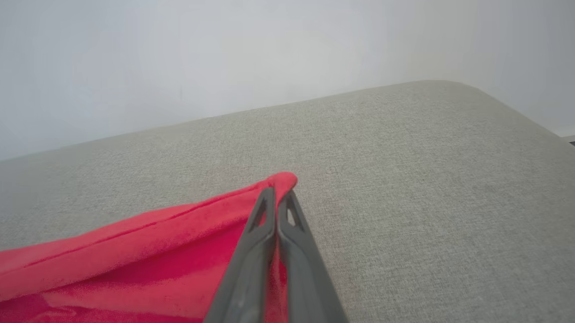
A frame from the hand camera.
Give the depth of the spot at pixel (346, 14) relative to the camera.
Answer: about 0.458 m
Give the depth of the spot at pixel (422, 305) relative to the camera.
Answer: about 0.124 m
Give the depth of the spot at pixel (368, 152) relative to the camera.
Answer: about 0.235 m
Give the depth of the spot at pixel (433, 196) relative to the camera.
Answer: about 0.183 m
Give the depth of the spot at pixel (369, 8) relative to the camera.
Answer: about 0.454 m
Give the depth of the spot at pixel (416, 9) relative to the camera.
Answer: about 0.455 m
